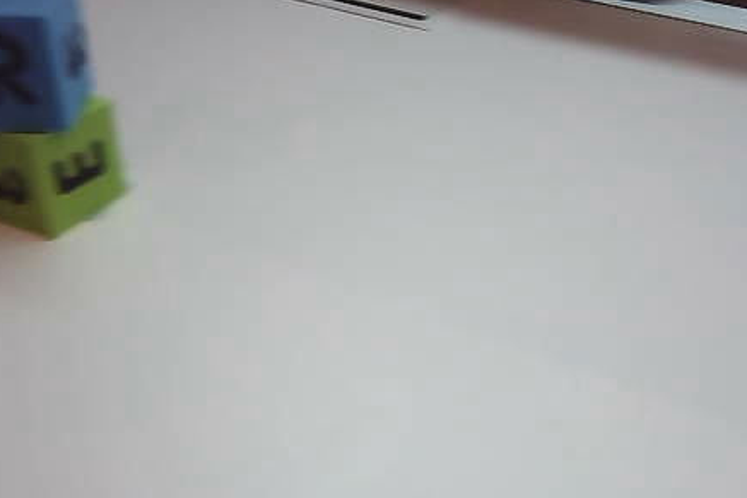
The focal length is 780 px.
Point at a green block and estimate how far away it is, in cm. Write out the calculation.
Location: (40, 183)
Endpoints: (36, 133), (61, 231)
Apparent span = sqrt((61 - 36)^2 + (231 - 133)^2) = 101 px
Actual span: about 4.6 cm
Depth = focal length * actual span / apparent span = 780 * 4.6 / 101 = 35.5 cm
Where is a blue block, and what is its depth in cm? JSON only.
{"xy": [5, 35], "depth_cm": 31.1}
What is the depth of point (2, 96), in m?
0.327
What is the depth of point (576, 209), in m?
0.413
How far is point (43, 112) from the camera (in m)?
0.334
